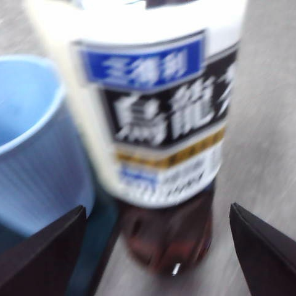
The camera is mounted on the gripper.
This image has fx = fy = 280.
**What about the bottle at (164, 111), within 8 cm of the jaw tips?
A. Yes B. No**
A

